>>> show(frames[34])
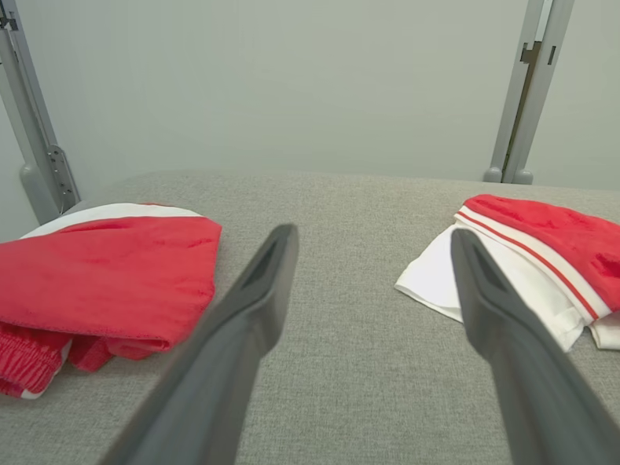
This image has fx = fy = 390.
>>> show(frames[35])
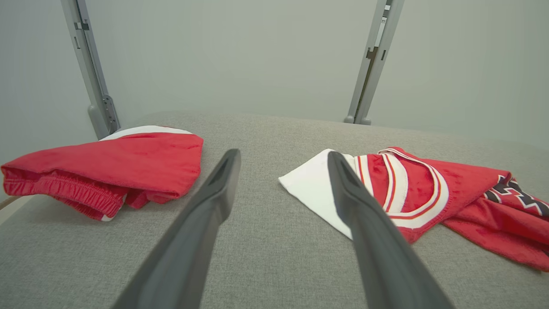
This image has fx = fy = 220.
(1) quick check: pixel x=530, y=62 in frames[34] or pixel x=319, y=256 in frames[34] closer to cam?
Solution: pixel x=319, y=256 in frames[34]
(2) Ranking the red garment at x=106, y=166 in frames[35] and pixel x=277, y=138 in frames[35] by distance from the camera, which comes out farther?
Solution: pixel x=277, y=138 in frames[35]
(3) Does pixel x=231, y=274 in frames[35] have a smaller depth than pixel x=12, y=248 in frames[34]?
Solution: yes
